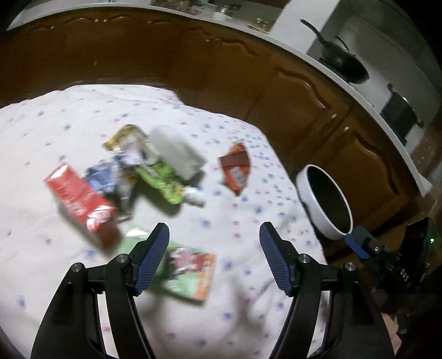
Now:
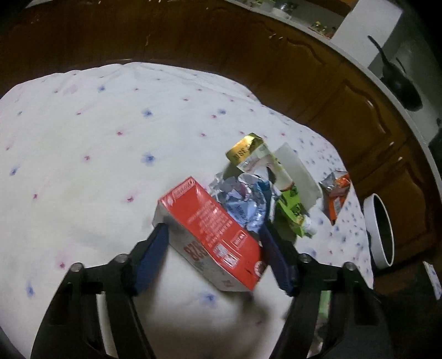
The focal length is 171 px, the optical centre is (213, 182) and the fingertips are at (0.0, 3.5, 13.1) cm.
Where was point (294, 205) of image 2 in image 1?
[164, 175]
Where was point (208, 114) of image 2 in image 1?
[111, 119]
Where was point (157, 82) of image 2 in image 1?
[79, 101]
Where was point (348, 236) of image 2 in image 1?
[265, 206]
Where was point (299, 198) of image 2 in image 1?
[171, 168]
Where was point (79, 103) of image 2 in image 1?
[25, 127]
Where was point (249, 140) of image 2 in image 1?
[123, 129]
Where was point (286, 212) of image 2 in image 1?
[148, 179]
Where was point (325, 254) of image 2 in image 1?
[228, 224]
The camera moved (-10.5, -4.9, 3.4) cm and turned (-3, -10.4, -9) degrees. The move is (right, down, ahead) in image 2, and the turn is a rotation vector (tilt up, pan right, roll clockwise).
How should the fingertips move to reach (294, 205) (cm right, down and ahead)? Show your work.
Same point in image 1: (164, 175)
Lens distortion: too large to triangulate
Depth by eye ≈ 16.7 cm
Right of the camera ≈ 8.8 cm
Down from the camera ≈ 2.5 cm
From the fingertips = (right, down, depth) − fingertips = (8.8, 2.5, 16.7) − (0.0, 3.5, 13.1) = (8.8, -1.0, 3.6) cm
Between the fingers? no
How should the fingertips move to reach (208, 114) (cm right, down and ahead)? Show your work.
Same point in image 1: (111, 119)
Lens distortion: too large to triangulate
Depth by eye ≈ 23.2 cm
Right of the camera ≈ -0.7 cm
Down from the camera ≈ -9.7 cm
From the fingertips = (right, down, depth) − fingertips = (-0.7, -9.7, 23.2) − (0.0, 3.5, 13.1) = (-0.7, -13.2, 10.1) cm
Between the fingers? no
